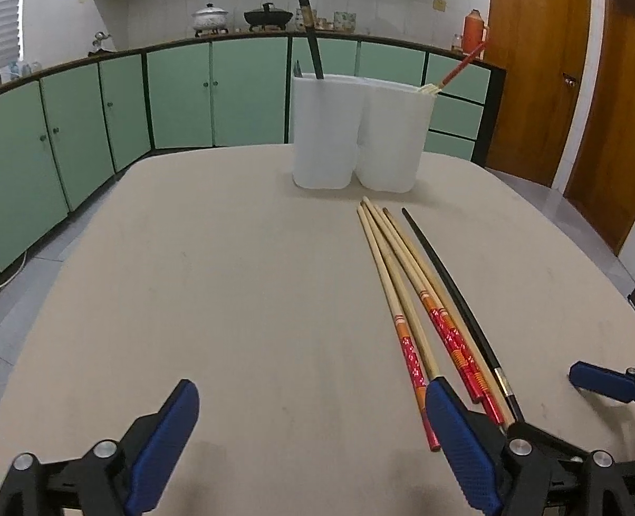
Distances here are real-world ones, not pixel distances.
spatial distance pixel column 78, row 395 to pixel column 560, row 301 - 37.0 centimeters
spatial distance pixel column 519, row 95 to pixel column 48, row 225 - 298.8 centimeters
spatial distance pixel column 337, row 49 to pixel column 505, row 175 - 156.7 centimeters
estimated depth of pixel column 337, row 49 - 146.8 centimeters
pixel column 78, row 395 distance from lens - 13.4 centimeters
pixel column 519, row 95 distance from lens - 183.3 centimeters
